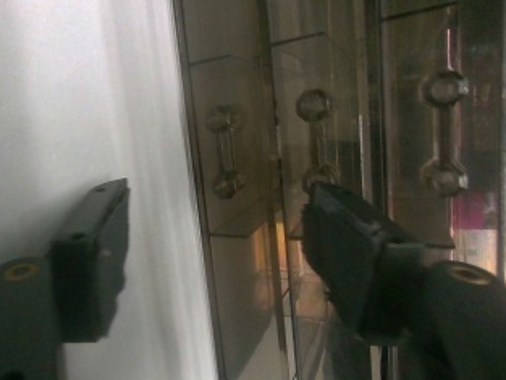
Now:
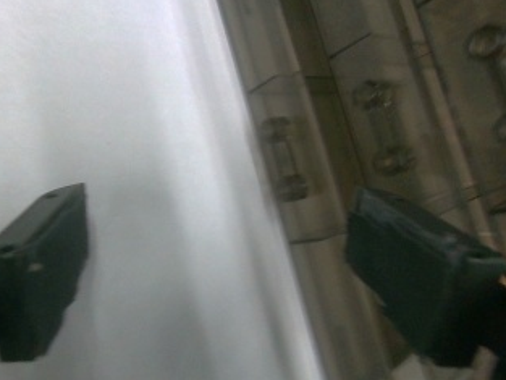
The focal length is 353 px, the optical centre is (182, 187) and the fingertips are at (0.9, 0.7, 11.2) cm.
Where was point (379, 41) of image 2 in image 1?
[329, 45]
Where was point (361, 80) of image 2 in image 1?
[308, 85]
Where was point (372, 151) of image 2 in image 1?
[303, 167]
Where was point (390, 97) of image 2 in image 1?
[331, 113]
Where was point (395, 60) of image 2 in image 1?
[340, 73]
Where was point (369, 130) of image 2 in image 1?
[306, 143]
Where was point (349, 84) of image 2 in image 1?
[288, 84]
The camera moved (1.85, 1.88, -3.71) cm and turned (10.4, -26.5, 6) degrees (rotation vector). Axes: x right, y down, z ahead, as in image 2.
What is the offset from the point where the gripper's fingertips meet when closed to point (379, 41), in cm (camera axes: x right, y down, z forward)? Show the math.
In image 1: (329, 45)
Lens distortion: small
Corrected for the turn = (329, 45) rotated by (-10.4, 26.5, -6) degrees = (544, 50)
Parallax in x = 544 - 379 = 165 px
Pixels from centre = 544 - 182 = 362 px
Depth = (focal length * move right - pixels from centre * move ahead) / parallax = (353 * 1.85 - 362 * (-3.71)) / 165 = (653.05 - (-1343.02)) / 165 = 1996.07 / 165 = 12.1 cm
Right of the camera = (x - centre x) * depth / focal length = (379 - 182) * 12.1 / 353 = 6.8 cm
Down from the camera = (y - centre y) * depth / focal length = (41 - 187) * 12.1 / 353 = -5.0 cm
Offset = (right, down, depth) - fingertips = (6.8, -5.0, 12.1) - (0.9, 0.7, 11.2) = (5.9, -5.7, 0.9) cm
If I closed now, would that point be between the fingertips? no
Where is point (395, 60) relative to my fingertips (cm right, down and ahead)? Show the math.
In image 1: (340, 73)
Lens distortion: small
Corrected for the turn = (340, 73) rotated by (-10.4, 26.5, -6) degrees = (574, 79)
Parallax in x = 574 - 395 = 179 px
Pixels from centre = 574 - 182 = 392 px
Depth = (focal length * move right - pixels from centre * move ahead) / parallax = (353 * 1.85 - 392 * (-3.71)) / 179 = (653.05 - (-1454.32)) / 179 = 2107.37 / 179 = 11.8 cm
Right of the camera = (x - centre x) * depth / focal length = (395 - 182) * 11.8 / 353 = 7.1 cm
Down from the camera = (y - centre y) * depth / focal length = (60 - 187) * 11.8 / 353 = -4.2 cm
Offset = (right, down, depth) - fingertips = (7.1, -4.2, 11.8) - (0.9, 0.7, 11.2) = (6.2, -4.9, 0.6) cm
If I closed now, would that point be between the fingertips? no
